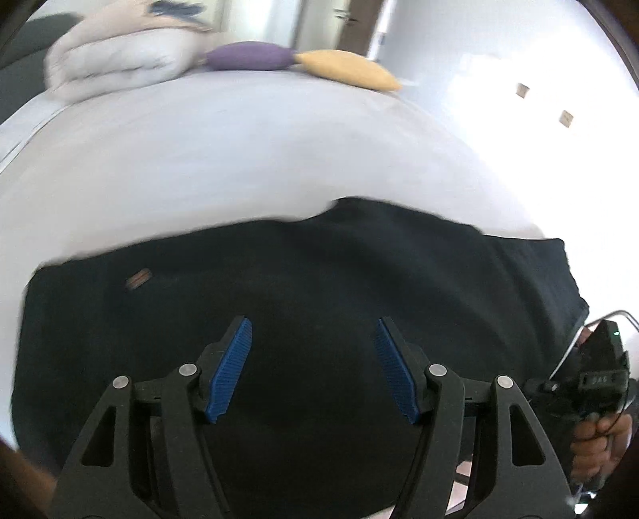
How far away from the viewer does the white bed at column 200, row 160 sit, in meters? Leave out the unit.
0.289
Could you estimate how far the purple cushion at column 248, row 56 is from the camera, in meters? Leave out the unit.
0.663
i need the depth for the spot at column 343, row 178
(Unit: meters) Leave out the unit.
0.316
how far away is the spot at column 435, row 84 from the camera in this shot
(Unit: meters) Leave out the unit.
1.531
